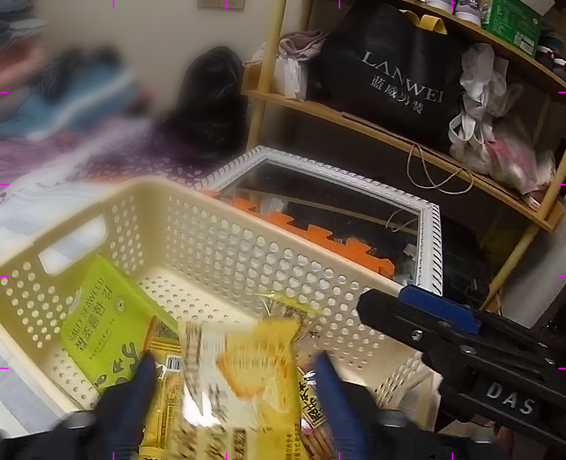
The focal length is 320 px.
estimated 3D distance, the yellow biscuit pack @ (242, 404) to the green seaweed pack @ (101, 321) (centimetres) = 14.0
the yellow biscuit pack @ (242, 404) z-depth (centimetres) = 12.8
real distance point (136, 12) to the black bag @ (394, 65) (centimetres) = 97.2
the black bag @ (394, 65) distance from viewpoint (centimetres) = 57.4
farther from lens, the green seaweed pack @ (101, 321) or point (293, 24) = point (293, 24)
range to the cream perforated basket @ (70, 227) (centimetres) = 21.4
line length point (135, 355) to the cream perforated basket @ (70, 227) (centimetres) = 11.6
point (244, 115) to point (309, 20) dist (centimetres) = 35.8
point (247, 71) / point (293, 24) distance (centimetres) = 30.5
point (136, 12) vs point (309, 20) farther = point (136, 12)
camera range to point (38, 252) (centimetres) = 18.8
